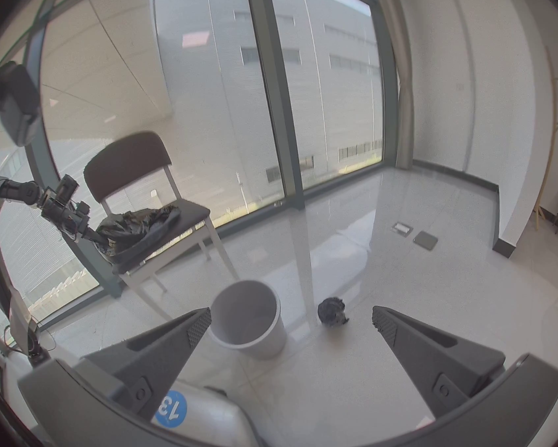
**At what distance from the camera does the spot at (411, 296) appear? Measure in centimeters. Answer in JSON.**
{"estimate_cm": 56.7}

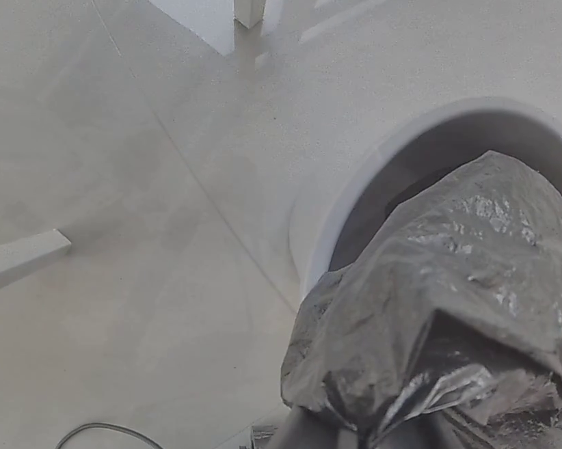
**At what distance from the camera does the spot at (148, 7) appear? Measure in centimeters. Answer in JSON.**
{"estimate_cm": 35.5}

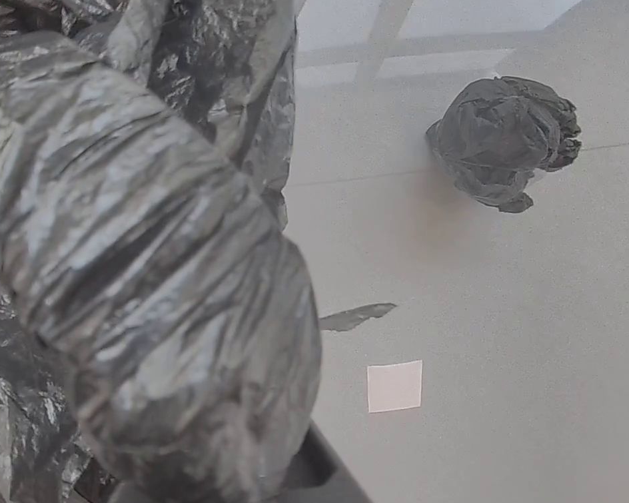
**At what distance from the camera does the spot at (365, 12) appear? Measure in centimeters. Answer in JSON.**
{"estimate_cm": 32.0}

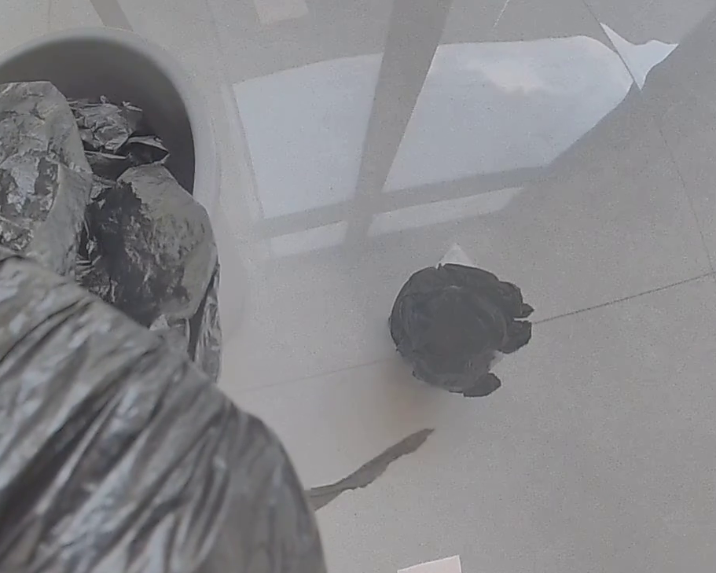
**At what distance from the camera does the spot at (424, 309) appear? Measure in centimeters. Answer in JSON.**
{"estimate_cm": 28.4}

